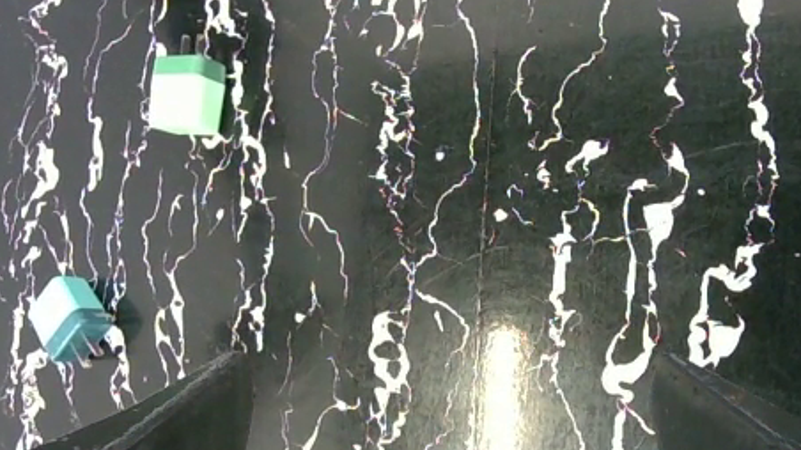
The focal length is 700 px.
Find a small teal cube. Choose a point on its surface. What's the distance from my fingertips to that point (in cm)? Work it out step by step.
Where the fingertips would meet: at (448, 372), depth ≈ 14.9 cm
Small teal cube: at (69, 319), depth ≈ 45.4 cm
Ahead = object depth − fingertip depth = 45.4 − 14.9 = 30.5 cm
Right of the fingertips ≈ -25.3 cm
Down from the fingertips ≈ 0.5 cm
Distance = √(ahead² + right² + down²) = √(30.5² + (-25.3)² + 0.5²) = 39.6 cm
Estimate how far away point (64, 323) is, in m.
0.454
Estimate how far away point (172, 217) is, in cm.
45.4
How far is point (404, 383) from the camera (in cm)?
37.8
